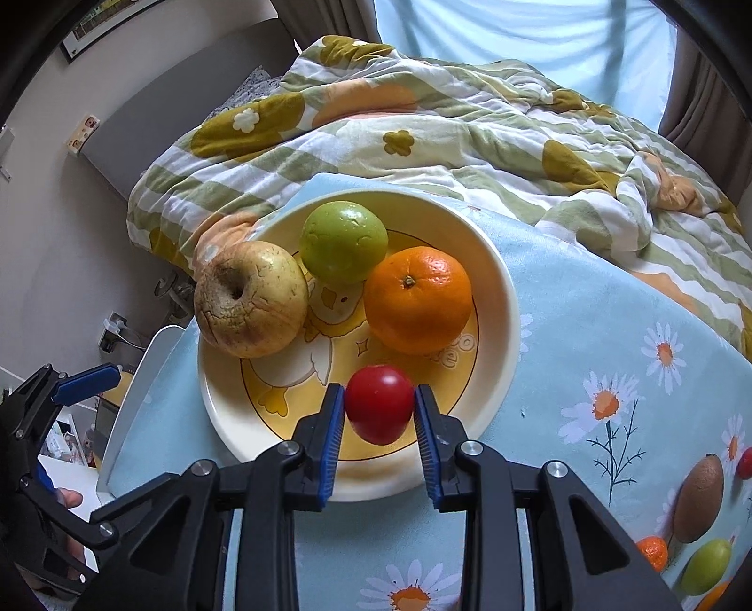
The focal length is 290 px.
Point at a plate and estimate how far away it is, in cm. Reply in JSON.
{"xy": [510, 301], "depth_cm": 13.9}
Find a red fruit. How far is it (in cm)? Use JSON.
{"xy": [379, 404], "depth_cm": 10.9}
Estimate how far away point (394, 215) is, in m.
0.194
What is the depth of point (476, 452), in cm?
7.5
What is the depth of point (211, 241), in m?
0.563
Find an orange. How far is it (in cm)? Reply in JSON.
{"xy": [417, 299], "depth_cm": 13.4}
